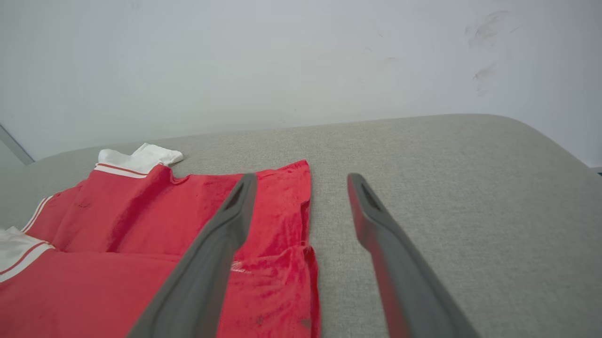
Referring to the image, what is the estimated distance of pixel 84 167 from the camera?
43.0 centimetres

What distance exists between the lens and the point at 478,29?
0.454 meters

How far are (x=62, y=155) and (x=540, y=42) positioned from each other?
1090 mm

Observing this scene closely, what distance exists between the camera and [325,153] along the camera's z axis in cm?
34.7

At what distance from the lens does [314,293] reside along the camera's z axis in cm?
18.5

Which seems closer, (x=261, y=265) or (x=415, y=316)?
(x=415, y=316)

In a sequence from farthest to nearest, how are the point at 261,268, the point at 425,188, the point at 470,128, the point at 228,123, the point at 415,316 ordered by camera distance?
the point at 228,123 → the point at 470,128 → the point at 425,188 → the point at 261,268 → the point at 415,316

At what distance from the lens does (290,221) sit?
240 mm

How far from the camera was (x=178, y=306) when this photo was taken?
0.177 ft

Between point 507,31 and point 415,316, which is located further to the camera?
point 507,31

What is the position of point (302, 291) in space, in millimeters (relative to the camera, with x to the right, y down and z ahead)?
(2, 101, 184)

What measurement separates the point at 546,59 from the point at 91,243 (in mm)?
862

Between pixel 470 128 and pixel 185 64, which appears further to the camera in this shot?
pixel 185 64

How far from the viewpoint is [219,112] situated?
624 mm

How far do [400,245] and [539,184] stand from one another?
0.303 m

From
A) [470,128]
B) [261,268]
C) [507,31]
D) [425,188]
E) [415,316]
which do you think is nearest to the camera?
[415,316]

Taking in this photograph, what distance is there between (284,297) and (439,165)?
0.808 feet

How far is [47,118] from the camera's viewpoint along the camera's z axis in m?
0.698

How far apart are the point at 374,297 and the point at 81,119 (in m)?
0.927

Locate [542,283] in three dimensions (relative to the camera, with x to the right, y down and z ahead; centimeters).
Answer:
(19.5, 9.4, 17.3)

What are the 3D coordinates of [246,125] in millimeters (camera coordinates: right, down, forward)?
(-148, -115, 640)

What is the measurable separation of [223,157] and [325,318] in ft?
0.920

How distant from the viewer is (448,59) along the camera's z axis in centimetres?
49.4
